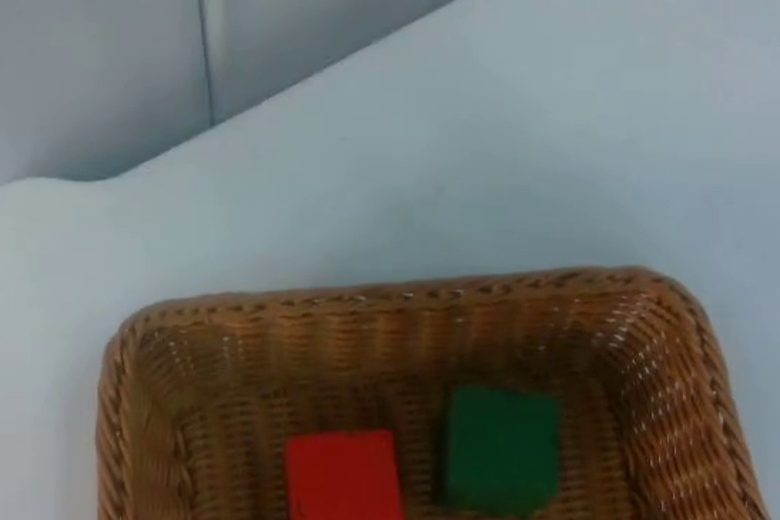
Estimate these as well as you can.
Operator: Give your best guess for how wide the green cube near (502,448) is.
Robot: Around 2.1 in.
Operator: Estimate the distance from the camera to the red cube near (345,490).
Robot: Around 15.2 in.
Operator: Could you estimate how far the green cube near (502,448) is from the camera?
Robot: Around 15.7 in.
